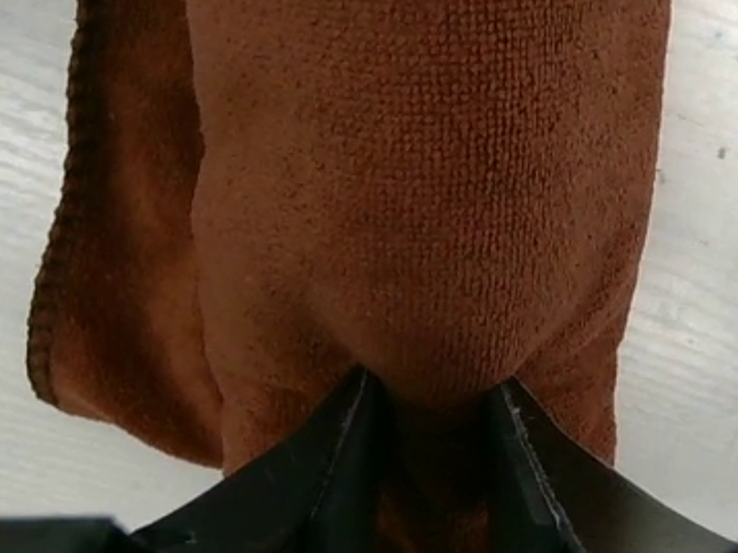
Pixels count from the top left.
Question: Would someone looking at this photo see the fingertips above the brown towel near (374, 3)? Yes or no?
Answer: No.

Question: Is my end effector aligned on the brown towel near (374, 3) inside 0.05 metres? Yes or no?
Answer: No.

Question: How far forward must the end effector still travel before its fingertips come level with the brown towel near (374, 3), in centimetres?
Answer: About 1.6 centimetres, forward only.

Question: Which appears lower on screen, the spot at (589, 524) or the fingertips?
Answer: In the camera image, the spot at (589, 524) appears lower than the fingertips.

